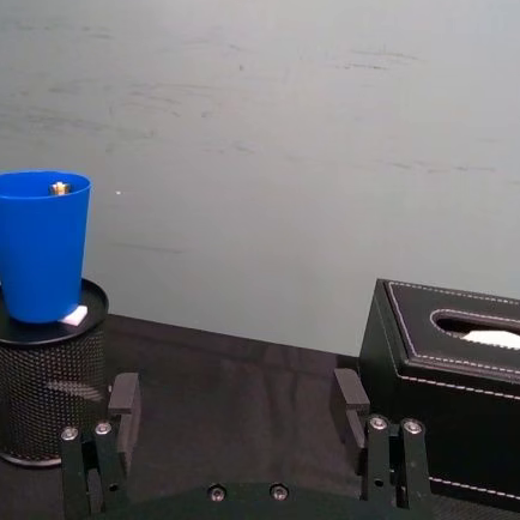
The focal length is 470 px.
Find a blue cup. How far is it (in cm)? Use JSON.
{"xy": [37, 227], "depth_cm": 25.3}
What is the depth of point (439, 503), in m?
0.30
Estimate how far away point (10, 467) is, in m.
0.30
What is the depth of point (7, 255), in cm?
26.4
